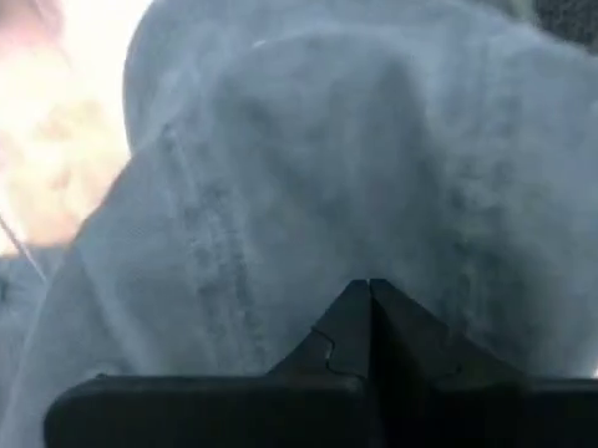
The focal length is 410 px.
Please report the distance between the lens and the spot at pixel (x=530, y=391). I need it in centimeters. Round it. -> 3 cm
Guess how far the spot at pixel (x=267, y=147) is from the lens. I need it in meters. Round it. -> 0.11 m
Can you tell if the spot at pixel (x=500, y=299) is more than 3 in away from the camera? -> Yes
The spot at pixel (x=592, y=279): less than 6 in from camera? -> Yes
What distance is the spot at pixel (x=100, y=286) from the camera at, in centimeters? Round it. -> 12 cm
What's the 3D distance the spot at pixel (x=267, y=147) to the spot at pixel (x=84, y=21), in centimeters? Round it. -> 15 cm
